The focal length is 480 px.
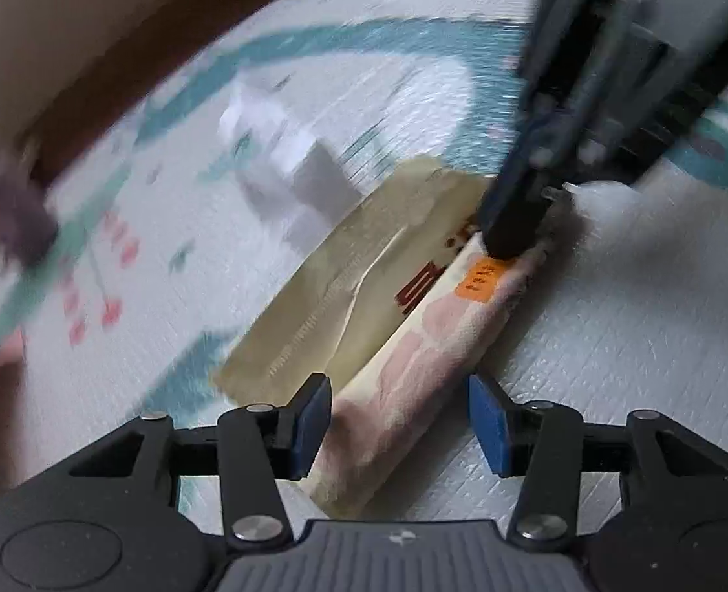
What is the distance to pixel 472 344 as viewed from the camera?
6.26 inches

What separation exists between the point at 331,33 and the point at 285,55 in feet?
0.182

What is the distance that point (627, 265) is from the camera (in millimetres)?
166

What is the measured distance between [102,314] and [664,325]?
337mm

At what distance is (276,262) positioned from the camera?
0.840 ft

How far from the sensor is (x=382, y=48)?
380mm

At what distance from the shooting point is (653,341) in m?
0.145

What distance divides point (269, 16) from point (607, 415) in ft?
2.378

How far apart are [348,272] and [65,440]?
0.212 meters

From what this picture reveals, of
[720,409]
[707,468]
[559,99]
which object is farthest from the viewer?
[559,99]

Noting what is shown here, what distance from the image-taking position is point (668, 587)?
41 millimetres

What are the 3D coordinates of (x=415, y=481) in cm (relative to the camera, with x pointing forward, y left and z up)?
(15.5, -1.6, -6.3)

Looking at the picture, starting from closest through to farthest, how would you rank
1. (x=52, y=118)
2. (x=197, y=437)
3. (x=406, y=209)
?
1. (x=197, y=437)
2. (x=406, y=209)
3. (x=52, y=118)

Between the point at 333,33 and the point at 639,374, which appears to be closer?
the point at 639,374

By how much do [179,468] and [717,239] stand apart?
0.196 metres

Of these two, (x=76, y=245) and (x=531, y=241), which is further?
(x=76, y=245)

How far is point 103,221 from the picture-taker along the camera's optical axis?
41.7 centimetres

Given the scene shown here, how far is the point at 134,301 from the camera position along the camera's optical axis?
301 millimetres

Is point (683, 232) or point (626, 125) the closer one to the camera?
point (626, 125)

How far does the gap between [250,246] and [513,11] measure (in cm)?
28.0

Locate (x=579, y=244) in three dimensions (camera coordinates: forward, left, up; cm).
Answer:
(18.2, -8.7, 2.1)

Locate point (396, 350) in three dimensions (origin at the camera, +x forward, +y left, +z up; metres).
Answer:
(0.161, -0.011, -0.018)

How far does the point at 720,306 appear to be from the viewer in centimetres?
13.8
